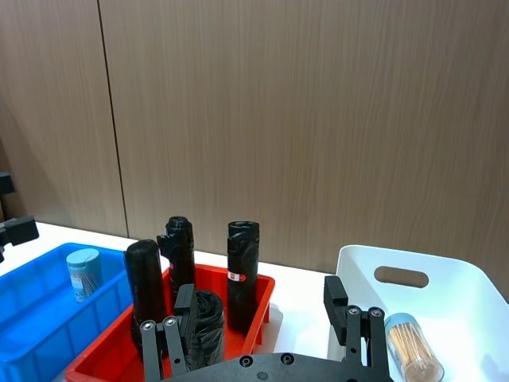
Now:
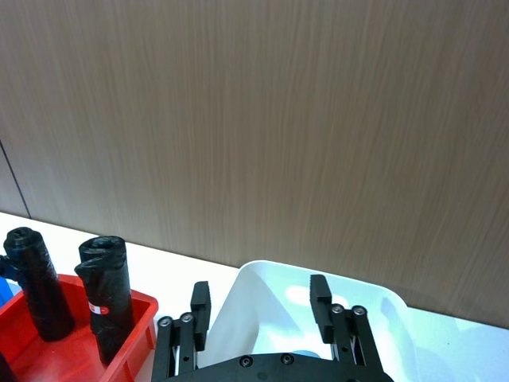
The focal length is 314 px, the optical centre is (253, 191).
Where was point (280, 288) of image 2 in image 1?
[370, 268]
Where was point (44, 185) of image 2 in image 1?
[148, 207]
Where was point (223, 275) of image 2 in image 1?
[304, 278]
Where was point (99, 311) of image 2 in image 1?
[237, 278]
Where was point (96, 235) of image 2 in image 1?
hidden
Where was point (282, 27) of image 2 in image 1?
[363, 76]
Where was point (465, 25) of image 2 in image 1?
[493, 69]
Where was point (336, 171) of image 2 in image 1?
[404, 178]
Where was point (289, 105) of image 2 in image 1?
[367, 129]
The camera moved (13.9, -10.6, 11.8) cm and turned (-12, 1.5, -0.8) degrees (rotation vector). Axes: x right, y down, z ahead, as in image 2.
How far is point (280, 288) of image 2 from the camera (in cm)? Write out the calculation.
In image 1: (370, 268)
Lens distortion: small
Corrected for the turn = (370, 268) rotated by (12, -1.5, 0.8) degrees = (357, 202)
Parallax in y = 202 − 288 = -86 px
Pixels from centre = 202 − 191 = 11 px
Depth = (focal length × move down − pixels from centre × move ahead) / parallax = (314 × (-10.6) − 11 × 11.8) / (-86) = (-3328.4 − 129.8) / (-86) = -3458.2 / (-86) = 40.2 cm
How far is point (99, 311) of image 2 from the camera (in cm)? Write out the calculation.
In image 1: (237, 278)
Lens distortion: small
Corrected for the turn = (237, 278) rotated by (12, -1.5, 0.8) degrees = (229, 210)
Parallax in x = 229 − 99 = 130 px
Pixels from centre = 229 − 253 = -24 px
Depth = (focal length × move right − pixels from centre × move ahead) / parallax = (314 × 13.9 − (-24) × 11.8) / 130 = (4364.6 − (-283.2)) / 130 = 4647.8 / 130 = 35.8 cm
